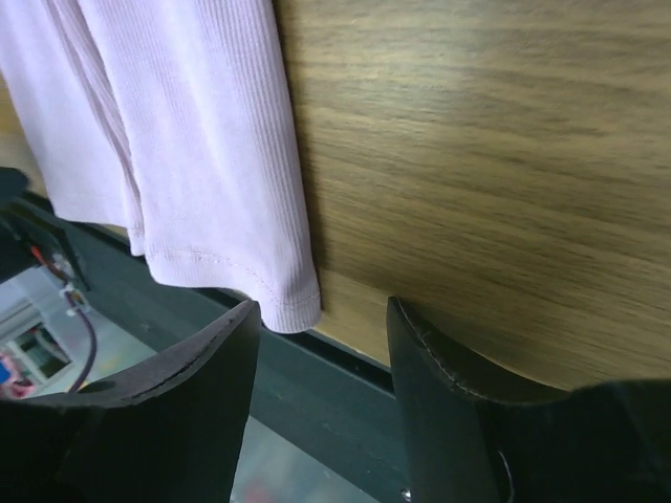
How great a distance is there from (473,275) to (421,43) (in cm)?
6.4

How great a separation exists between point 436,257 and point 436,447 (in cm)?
6.1

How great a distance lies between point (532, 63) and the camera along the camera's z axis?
3.16 inches

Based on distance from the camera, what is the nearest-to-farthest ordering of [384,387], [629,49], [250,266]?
[629,49] → [250,266] → [384,387]

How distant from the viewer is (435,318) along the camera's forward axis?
0.140 metres

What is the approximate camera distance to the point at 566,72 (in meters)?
0.078

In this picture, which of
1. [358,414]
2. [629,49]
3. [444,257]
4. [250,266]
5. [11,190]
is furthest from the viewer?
[11,190]

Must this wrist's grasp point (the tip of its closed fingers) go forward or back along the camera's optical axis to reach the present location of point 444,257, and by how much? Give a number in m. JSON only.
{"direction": "back", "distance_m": 0.027}

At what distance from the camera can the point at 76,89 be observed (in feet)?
0.620

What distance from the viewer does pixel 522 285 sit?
11.2 centimetres

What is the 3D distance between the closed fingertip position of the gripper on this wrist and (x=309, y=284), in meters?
0.014

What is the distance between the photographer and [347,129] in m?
0.116

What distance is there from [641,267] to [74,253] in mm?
407

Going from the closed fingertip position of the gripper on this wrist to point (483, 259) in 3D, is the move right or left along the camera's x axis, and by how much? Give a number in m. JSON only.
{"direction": "right", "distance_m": 0.046}

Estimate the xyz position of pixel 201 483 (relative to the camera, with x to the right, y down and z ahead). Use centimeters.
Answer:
(-2.8, 4.7, 8.4)

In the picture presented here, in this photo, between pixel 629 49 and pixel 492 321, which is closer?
pixel 629 49

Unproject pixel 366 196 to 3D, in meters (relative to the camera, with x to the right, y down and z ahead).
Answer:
(0.009, -0.018, 0.127)

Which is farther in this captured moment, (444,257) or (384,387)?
(384,387)

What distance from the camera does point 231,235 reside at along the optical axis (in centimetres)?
16.4

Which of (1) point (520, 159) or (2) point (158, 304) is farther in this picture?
(2) point (158, 304)

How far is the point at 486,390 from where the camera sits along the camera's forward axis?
69mm

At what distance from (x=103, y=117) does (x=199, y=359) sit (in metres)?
0.137

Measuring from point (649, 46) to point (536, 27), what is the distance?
1.9 cm

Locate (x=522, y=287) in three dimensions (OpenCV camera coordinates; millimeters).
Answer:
(50, 9, 112)

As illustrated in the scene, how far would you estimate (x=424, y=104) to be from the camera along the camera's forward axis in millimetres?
98

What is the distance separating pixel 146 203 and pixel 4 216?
0.296 metres

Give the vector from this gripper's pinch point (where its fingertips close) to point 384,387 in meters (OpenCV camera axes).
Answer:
(0.027, 0.042, 0.043)
